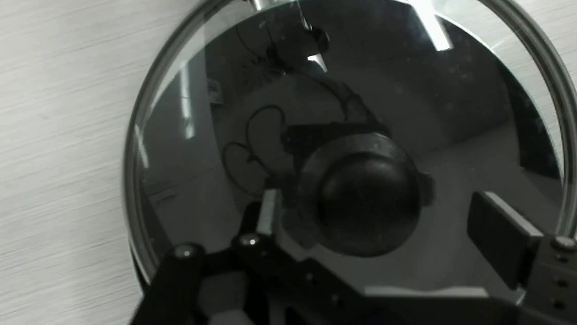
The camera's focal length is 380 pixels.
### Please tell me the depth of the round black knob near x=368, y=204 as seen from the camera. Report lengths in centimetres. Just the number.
15.6

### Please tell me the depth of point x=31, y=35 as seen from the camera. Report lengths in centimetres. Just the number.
32.6

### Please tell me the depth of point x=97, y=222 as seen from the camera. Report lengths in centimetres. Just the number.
32.0

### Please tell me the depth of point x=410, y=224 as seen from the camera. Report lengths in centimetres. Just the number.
15.2

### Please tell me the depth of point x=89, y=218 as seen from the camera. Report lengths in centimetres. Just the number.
32.0

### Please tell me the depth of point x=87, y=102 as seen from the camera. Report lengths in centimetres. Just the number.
32.4

